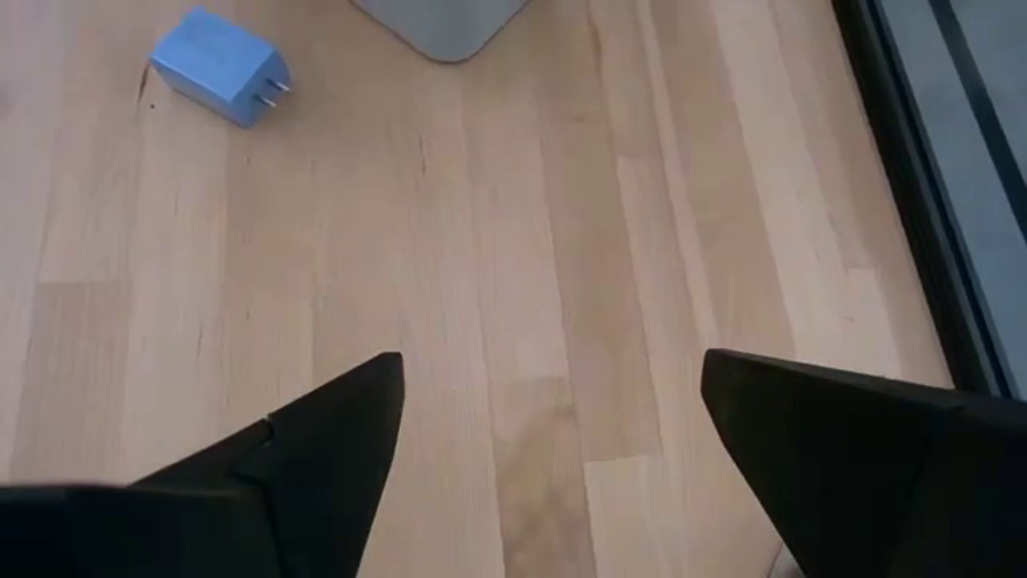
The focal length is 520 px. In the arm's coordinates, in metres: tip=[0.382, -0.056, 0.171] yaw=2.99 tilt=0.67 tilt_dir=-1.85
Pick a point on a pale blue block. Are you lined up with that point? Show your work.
Pale blue block: at (219, 65)
Spot straight below the gripper: (497, 424)
Offset right in the picture ≈ -0.162 m
Offset up in the picture ≈ 0.194 m
Picture right, in the arm's axes = (cos(yaw), sin(yaw)) = (cos(2.99), sin(2.99)) = (-0.989, 0.151)
Picture up, in the arm's axes = (-sin(yaw), cos(yaw)) = (-0.151, -0.989)
Move = offset right × picture right + offset up × picture up = -0.162 × (-0.989, 0.151) + 0.194 × (-0.151, -0.989) = (0.131, -0.216) m
Goal = tip + move = (0.382, -0.056) + (0.131, -0.216) = (0.513, -0.272) m
Distance to move = √(0.131² + (-0.216)²) = 0.253 m
Lined up (within 0.02 m)? 0.253 ≥ 0.02, so no
